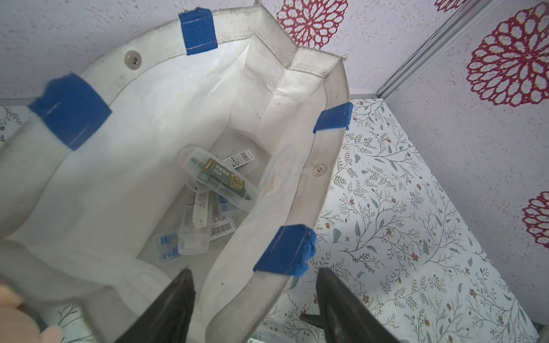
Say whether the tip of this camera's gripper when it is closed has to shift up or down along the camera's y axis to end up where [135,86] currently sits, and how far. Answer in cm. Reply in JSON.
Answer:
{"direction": "up", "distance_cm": 12.1}

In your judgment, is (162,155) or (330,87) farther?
(162,155)

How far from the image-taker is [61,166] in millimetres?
131

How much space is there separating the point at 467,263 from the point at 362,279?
31.8 cm

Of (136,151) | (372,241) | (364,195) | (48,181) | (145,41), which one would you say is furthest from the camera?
(364,195)

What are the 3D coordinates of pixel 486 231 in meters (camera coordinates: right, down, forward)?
(0.648, 0.165, 0.549)

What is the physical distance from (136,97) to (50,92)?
0.062 meters

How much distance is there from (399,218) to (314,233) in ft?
1.471

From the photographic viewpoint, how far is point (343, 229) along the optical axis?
0.397m

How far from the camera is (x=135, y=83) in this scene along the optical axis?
0.564 ft

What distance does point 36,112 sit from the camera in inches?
4.62

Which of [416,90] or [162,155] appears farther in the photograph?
[416,90]

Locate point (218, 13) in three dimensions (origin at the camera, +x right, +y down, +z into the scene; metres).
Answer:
(-0.044, -0.153, 0.199)

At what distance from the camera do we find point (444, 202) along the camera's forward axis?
530 mm

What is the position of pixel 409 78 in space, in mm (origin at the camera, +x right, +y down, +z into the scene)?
(516, -297, 663)

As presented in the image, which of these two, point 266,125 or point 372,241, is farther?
point 372,241

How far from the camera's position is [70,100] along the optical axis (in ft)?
0.426

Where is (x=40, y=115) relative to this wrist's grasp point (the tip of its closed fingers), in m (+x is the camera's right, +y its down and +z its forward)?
(-0.138, -0.082, 0.023)

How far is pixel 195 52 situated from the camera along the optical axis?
0.207 m

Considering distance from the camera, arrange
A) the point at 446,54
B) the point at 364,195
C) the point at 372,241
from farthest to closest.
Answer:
the point at 446,54 > the point at 364,195 > the point at 372,241

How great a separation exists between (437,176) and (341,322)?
0.773 m

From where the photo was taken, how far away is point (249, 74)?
0.916 ft

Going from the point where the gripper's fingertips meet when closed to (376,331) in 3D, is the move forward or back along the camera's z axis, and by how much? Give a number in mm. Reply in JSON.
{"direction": "back", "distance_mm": 38}

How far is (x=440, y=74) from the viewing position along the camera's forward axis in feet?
1.965

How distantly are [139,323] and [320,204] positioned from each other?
117mm

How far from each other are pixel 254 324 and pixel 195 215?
0.234m

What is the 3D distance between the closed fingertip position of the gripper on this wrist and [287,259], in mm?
28
